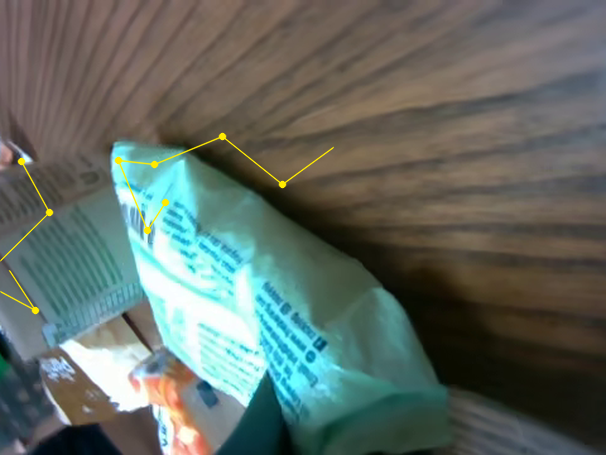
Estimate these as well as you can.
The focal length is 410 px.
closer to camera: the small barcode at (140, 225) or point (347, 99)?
point (347, 99)

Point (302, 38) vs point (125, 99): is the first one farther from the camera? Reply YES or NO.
NO

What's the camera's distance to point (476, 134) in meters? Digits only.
0.063

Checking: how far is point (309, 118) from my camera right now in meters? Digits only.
0.088

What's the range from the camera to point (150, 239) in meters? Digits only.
0.115

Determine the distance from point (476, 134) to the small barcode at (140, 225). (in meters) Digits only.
0.092

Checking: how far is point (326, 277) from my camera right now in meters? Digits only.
0.079

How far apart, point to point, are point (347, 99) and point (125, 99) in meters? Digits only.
0.103

